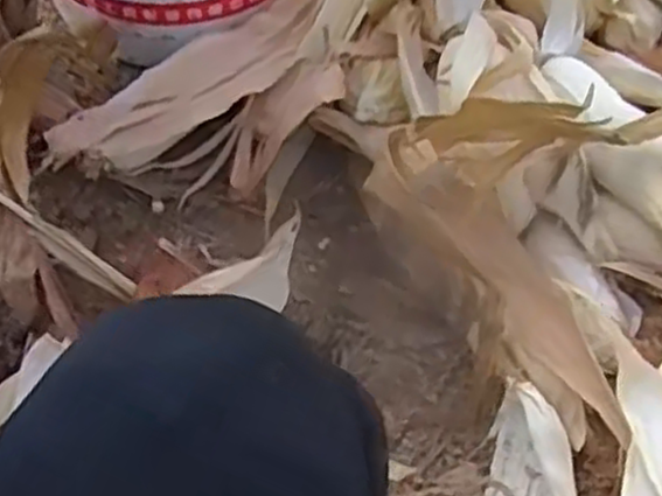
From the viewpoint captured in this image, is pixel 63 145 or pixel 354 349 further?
pixel 354 349

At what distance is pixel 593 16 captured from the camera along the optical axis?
0.89m

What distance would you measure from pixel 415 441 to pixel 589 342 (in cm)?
15.9

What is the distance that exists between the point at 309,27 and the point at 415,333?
0.942 feet

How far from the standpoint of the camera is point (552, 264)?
0.70 metres

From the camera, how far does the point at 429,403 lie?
0.71m

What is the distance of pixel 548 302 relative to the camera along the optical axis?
0.66 meters

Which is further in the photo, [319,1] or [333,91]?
[319,1]

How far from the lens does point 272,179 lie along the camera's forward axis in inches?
31.52

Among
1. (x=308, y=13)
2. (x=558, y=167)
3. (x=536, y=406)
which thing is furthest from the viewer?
(x=308, y=13)

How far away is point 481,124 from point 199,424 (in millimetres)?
431

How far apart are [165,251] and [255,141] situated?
0.400ft

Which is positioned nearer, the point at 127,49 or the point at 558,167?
the point at 558,167

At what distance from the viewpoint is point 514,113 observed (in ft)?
2.12

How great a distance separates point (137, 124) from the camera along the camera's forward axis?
69.2 centimetres

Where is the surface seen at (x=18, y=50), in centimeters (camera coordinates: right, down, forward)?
(-21.4, -13.5, 61.2)

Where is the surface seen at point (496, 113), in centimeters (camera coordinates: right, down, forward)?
(12.2, -9.8, 63.9)

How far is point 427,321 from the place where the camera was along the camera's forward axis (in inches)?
29.85

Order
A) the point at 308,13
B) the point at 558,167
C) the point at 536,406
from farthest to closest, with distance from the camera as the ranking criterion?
the point at 308,13
the point at 558,167
the point at 536,406

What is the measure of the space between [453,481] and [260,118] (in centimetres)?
34.9

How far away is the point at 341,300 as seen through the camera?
0.77 meters

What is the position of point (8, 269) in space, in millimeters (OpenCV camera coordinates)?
(-263, 18, 723)

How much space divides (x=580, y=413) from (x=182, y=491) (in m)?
0.45
